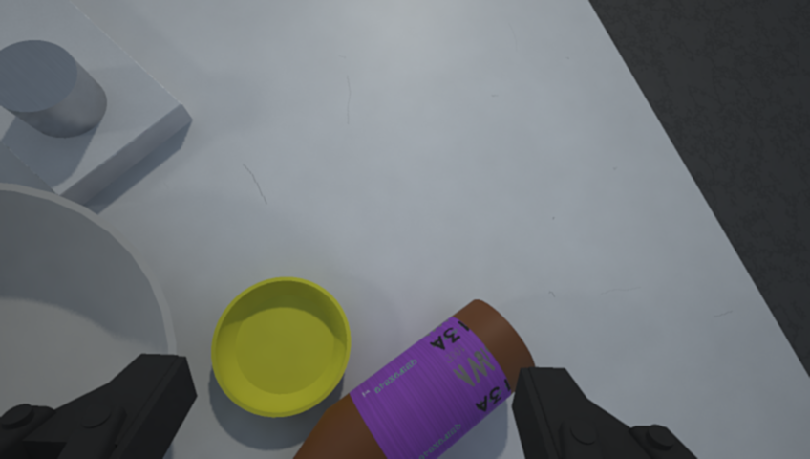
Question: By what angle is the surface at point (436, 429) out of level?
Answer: approximately 20°

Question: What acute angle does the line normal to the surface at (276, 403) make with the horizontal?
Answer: approximately 37°

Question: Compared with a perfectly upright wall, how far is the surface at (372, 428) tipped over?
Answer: approximately 67°

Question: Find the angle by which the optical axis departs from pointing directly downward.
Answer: approximately 17°

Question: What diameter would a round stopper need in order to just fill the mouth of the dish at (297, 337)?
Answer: approximately 5.8 cm

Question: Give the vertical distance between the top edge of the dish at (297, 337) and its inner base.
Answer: approximately 1.0 cm

